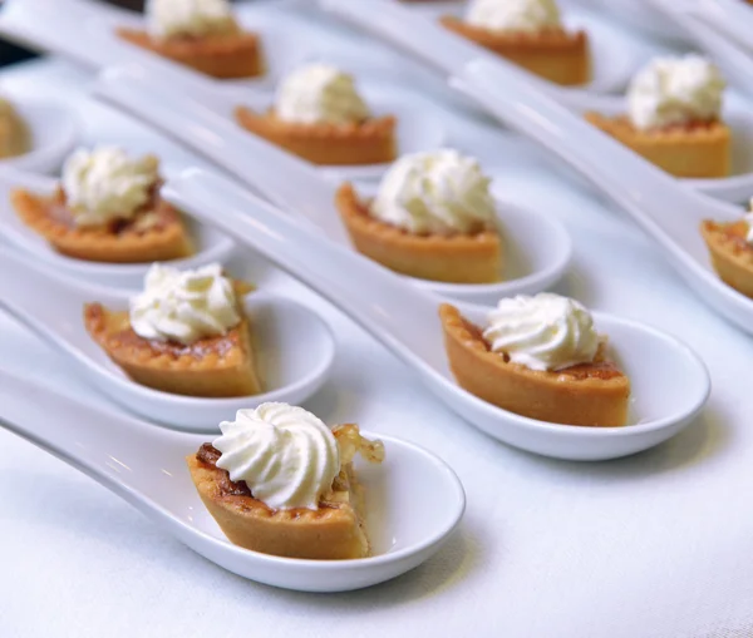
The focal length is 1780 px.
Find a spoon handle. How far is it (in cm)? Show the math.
Position in the image: (596, 158)
Opposite edges: (466, 68), (704, 246)
Span in pixels = √((704 − 466)² + (246 − 68)²) = 297 px
Physical span ≈ 6.2 cm
Depth = focal length × physical span ÷ span in pixels = 1780 × 6.2 ÷ 297 = 37.2 cm
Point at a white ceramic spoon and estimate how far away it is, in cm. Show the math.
Position in the image: (424, 331)
Opposite edges: (165, 192), (680, 429)
Span in pixels = √((680 − 165)² + (429 − 192)²) = 567 px
Physical span ≈ 10.6 cm
Depth = focal length × physical span ÷ span in pixels = 1780 × 10.6 ÷ 567 = 33.3 cm
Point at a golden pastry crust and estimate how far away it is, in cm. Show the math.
Position in the image: (535, 386)
Opposite edges: (444, 344), (625, 411)
Span in pixels = √((625 − 444)² + (411 − 344)²) = 193 px
Physical span ≈ 3.3 cm
Depth = focal length × physical span ÷ span in pixels = 1780 × 3.3 ÷ 193 = 30.4 cm
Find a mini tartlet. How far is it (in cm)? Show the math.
Position in the image: (276, 509)
Opposite edges: (193, 454), (364, 517)
Span in pixels = √((364 − 193)² + (517 − 454)²) = 182 px
Physical span ≈ 2.9 cm
Depth = focal length × physical span ÷ span in pixels = 1780 × 2.9 ÷ 182 = 28.4 cm
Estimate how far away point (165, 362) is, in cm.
32.0
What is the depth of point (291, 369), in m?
0.34
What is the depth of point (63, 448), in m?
0.29
